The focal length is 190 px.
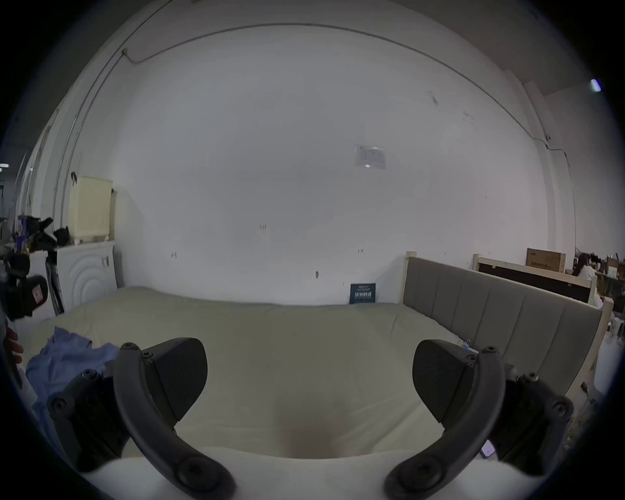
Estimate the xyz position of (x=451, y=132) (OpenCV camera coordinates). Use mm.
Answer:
(1222, -1038, 1096)

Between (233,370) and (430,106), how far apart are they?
2151 mm

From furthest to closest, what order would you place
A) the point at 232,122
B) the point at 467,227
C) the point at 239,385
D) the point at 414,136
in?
the point at 467,227, the point at 414,136, the point at 232,122, the point at 239,385

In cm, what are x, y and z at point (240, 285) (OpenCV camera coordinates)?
(-44.8, 21.7, 108.5)

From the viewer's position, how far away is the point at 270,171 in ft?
3.441

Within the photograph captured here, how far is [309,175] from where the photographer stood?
3.513 feet

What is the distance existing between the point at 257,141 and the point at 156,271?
1.152m

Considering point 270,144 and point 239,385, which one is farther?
point 270,144

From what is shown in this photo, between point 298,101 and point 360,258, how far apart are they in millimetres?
1166

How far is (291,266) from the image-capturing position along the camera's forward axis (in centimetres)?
110.8

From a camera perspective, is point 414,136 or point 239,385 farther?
point 414,136

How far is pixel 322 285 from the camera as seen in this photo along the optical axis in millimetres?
1133

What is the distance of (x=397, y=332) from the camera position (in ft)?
2.343

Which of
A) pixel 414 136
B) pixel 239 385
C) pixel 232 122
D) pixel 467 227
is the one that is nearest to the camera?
pixel 239 385

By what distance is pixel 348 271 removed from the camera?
3.747ft

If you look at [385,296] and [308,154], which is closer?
[308,154]

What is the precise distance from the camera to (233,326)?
2.437 ft

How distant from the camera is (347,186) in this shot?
3.593 feet

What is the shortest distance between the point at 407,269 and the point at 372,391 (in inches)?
34.12

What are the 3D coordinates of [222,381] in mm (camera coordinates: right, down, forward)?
(-255, 373, 399)

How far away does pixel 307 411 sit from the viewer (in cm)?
33.7

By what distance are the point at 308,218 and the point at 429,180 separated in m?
0.955

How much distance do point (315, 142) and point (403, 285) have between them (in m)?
1.096
